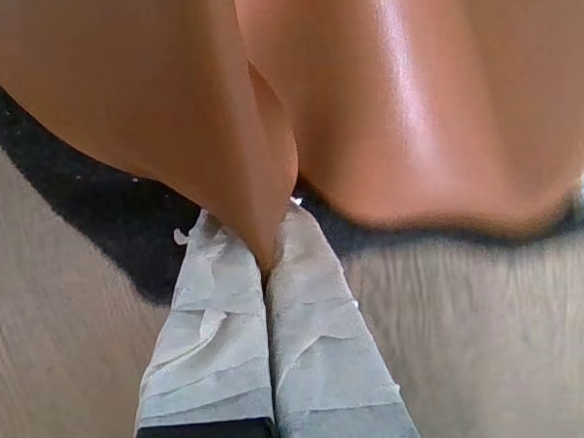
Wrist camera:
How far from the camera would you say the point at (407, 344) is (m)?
0.614
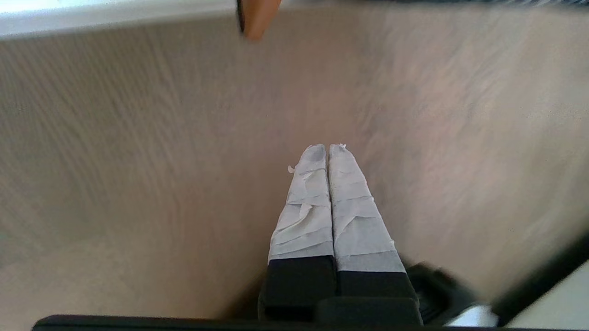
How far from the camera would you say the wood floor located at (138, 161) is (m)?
0.346
